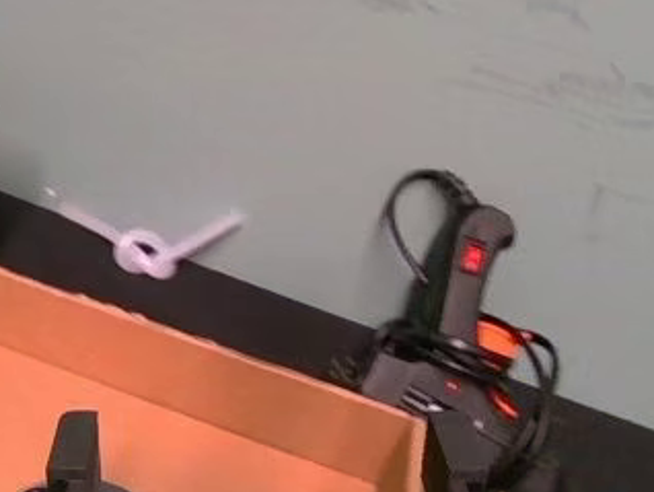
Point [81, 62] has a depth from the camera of 383 mm.
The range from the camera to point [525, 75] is 336 mm.
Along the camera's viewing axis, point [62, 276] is 390 mm out.
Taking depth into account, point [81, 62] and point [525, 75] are 207 mm apart.
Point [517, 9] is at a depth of 323 mm.
